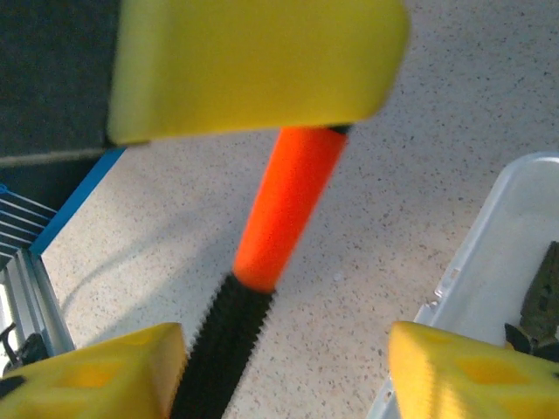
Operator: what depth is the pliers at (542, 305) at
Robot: 22.0cm
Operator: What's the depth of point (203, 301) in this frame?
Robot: 37.0cm
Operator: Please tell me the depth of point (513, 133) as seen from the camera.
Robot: 28.7cm
